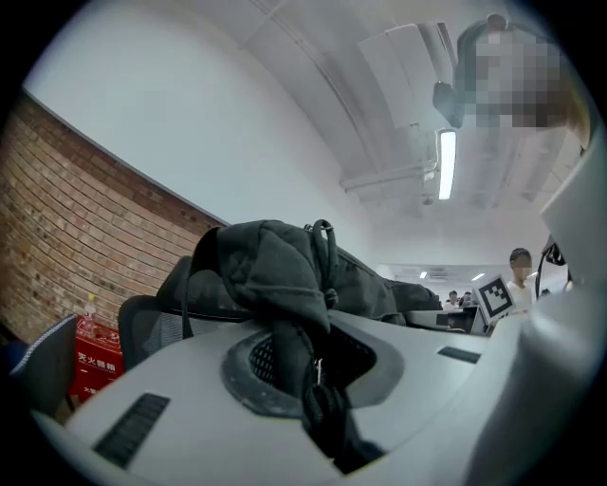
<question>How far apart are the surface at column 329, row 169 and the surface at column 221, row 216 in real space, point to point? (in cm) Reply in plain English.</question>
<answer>~144.5 cm</answer>
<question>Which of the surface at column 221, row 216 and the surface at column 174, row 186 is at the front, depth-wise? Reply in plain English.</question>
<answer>The surface at column 174, row 186 is the nearer one.</answer>
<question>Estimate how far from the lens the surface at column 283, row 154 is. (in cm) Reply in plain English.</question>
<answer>Close to 113.5 cm.</answer>
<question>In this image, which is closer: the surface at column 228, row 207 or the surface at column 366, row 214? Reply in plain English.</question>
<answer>Looks like the surface at column 228, row 207.</answer>
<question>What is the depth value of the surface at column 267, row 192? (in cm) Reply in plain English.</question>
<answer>It's 104.4 cm away.</answer>
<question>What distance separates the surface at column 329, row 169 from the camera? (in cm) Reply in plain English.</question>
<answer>About 169.3 cm.</answer>
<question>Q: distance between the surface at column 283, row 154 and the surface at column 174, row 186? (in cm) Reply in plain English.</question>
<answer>I get 88.9 cm.</answer>
